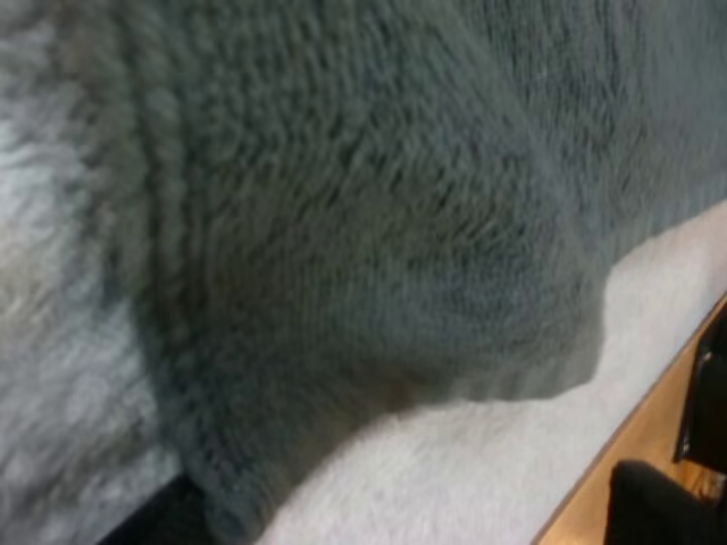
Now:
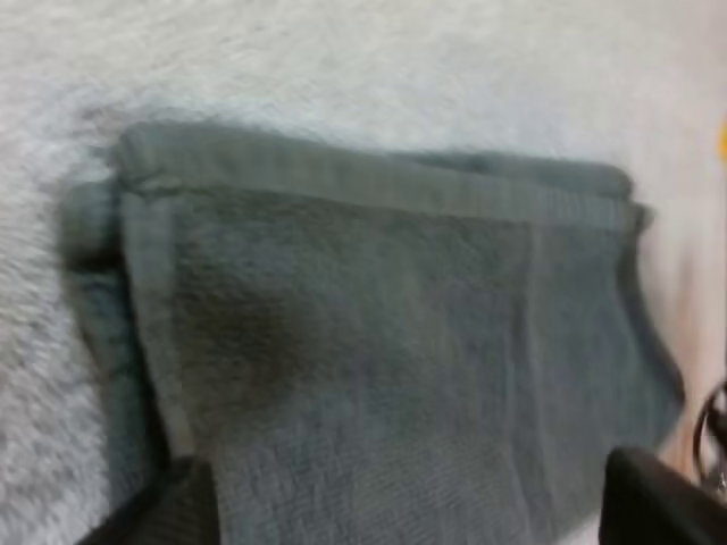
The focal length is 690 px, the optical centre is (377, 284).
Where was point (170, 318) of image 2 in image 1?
moved
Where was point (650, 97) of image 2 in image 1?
out of view
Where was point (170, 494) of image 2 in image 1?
on the gripper
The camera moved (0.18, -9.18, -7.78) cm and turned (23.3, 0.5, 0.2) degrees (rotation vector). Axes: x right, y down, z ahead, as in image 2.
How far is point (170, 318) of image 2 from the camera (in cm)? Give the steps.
In image 1: it moved, so can't triangulate
Depth ≈ 9.4 cm
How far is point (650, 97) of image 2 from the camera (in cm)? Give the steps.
In image 1: out of view, so can't triangulate
Depth ≈ 35.7 cm
